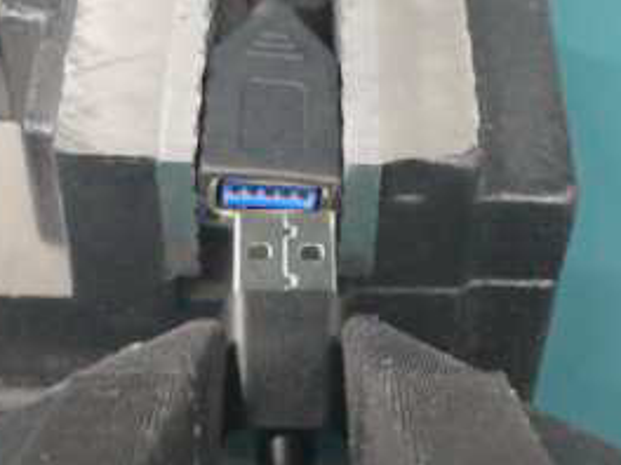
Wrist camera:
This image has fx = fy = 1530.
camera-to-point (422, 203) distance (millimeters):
194
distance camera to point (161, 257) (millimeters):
199
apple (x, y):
not visible
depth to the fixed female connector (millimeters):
198
